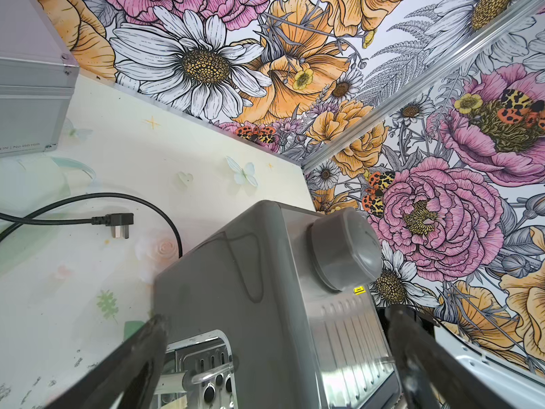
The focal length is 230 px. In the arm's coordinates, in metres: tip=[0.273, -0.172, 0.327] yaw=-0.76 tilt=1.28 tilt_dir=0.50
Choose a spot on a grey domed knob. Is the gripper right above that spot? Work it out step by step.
Grey domed knob: at (342, 235)
Where the gripper would land: (87, 371)
Gap right in the image ≈ 0.097 m
Gap up in the image ≈ 0.088 m
Image right, in the arm's axes = (cos(yaw), sin(yaw)) = (cos(-0.76), sin(-0.76)) = (0.725, -0.689)
Image up, in the arm's axes = (-sin(yaw), cos(yaw)) = (0.689, 0.725)
Move = gap right · image right + gap up · image up = 0.097 · (0.725, -0.689) + 0.088 · (0.689, 0.725) = (0.131, -0.003) m
Goal = tip + move = (0.273, -0.172) + (0.131, -0.003) = (0.404, -0.175) m
Length of the move = √(0.131² + (-0.003)²) = 0.131 m
Lined up (within 0.02 m)? 0.131 ≥ 0.02, so no
